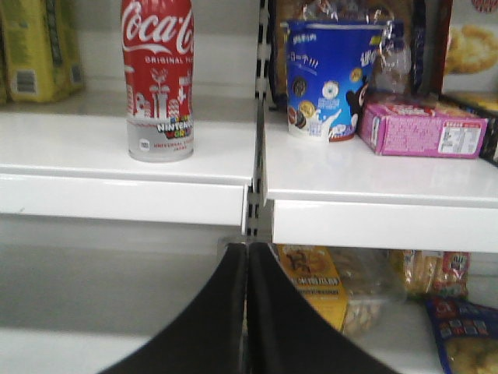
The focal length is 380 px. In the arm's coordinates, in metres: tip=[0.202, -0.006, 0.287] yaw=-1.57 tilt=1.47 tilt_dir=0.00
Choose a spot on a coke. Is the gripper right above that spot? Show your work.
Coke: at (156, 27)
Where the gripper would land: below the image
Error right in the image ≈ -0.064 m
Error up in the image ≈ 0.187 m
Image right, in the arm's axes = (cos(yaw), sin(yaw)) = (cos(-1.57), sin(-1.57)) = (0.001, -1.000)
Image up, in the arm's axes = (-sin(yaw), cos(yaw)) = (1.000, 0.001)
Move = error right × image right + error up × image up = -0.064 × (0.001, -1.000) + 0.187 × (1.000, 0.001) = (0.187, 0.064) m
Goal = tip + move = (0.202, -0.006) + (0.187, 0.064) = (0.389, 0.058) m
Distance to move = √(0.187² + 0.064²) = 0.198 m
Lined up (within 0.02 m)? 0.198 ≥ 0.02, so no
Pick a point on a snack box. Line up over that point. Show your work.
Snack box: at (400, 128)
Where the gripper would land: below the image
Error right in the image ≈ 0.127 m
Error up in the image ≈ 0.209 m
Image right, in the arm's axes = (cos(yaw), sin(yaw)) = (cos(-1.57), sin(-1.57)) = (0.001, -1.000)
Image up, in the arm's axes = (-sin(yaw), cos(yaw)) = (1.000, 0.001)
Move = error right × image right + error up × image up = 0.127 × (0.001, -1.000) + 0.209 × (1.000, 0.001) = (0.209, -0.127) m
Goal = tip + move = (0.202, -0.006) + (0.209, -0.127) = (0.411, -0.133) m
Distance to move = √(0.209² + (-0.127)²) = 0.245 m
Lined up before the move (within 0.02 m)? 0.245 ≥ 0.02, so no
